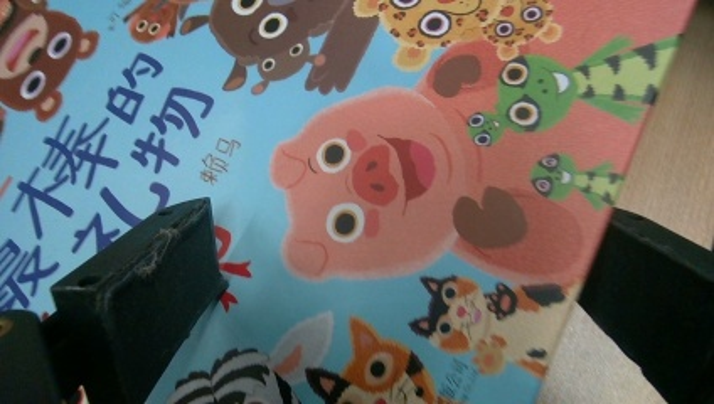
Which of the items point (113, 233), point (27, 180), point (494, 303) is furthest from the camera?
point (27, 180)

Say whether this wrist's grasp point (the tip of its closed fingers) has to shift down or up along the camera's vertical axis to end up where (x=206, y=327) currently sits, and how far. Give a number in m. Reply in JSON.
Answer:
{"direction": "down", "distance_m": 0.021}

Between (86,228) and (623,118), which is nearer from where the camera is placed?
(623,118)

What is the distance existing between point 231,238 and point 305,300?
0.082 feet

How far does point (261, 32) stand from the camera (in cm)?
10.3

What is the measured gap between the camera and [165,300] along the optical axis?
2.66 inches

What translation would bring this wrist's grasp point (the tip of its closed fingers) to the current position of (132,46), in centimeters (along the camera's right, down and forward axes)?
(-8.4, -5.9, 0.6)

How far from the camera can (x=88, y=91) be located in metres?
0.12

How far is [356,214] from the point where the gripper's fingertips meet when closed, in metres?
0.03

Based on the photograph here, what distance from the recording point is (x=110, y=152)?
0.11m

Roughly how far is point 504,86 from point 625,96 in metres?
0.02

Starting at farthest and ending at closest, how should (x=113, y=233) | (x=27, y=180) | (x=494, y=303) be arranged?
(x=27, y=180)
(x=113, y=233)
(x=494, y=303)

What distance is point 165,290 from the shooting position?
2.66 inches

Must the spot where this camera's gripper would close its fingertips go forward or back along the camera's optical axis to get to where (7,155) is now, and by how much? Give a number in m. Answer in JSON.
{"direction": "forward", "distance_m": 0.021}

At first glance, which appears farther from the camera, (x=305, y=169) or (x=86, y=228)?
(x=86, y=228)

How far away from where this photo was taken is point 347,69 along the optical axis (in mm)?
92

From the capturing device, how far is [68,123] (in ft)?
0.40

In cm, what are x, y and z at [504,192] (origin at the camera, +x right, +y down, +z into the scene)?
(3.0, -0.2, 7.5)

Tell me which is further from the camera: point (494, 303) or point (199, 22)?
point (199, 22)

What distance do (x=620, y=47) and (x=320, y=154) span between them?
0.07 meters

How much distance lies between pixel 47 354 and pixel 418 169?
7.0 cm

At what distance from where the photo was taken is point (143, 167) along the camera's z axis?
0.338 ft

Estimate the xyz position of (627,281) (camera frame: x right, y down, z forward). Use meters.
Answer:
(0.052, 0.015, 0.070)

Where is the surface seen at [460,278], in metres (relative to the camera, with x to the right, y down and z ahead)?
(0.021, 0.015, 0.074)

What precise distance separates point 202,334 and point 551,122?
90 millimetres

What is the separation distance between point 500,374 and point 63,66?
0.17 m

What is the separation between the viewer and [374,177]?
0.274 ft
